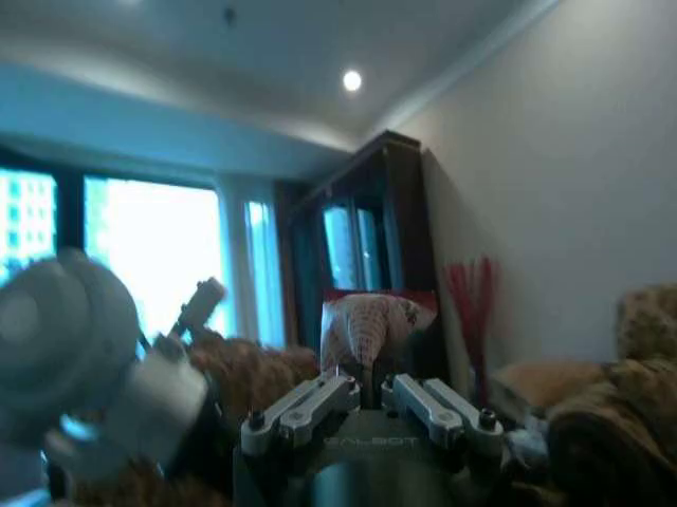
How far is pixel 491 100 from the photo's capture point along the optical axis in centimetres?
241.4

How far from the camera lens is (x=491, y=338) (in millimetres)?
2363

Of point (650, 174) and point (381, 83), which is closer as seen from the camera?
point (650, 174)

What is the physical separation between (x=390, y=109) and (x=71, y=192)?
2.871 m

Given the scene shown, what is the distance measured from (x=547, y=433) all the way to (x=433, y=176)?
6.013 ft

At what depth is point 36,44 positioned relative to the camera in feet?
6.554

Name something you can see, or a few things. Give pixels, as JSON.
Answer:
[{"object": "pinkish wrapper", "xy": [369, 329]}]

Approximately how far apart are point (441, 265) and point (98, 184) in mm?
3076

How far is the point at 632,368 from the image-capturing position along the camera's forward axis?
1219 millimetres

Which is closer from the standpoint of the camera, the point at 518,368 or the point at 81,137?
the point at 518,368

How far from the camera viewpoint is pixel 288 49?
243.9 centimetres

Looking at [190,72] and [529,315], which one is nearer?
[529,315]

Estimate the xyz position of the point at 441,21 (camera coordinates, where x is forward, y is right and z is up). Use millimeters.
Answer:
(2372, 690, 1223)

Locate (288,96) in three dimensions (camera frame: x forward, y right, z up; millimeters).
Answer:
(2896, -453, 1014)

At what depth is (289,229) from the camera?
13.012 ft

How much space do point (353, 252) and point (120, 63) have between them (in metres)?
1.970

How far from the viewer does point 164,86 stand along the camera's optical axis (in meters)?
2.413

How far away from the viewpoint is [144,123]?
8.480 feet
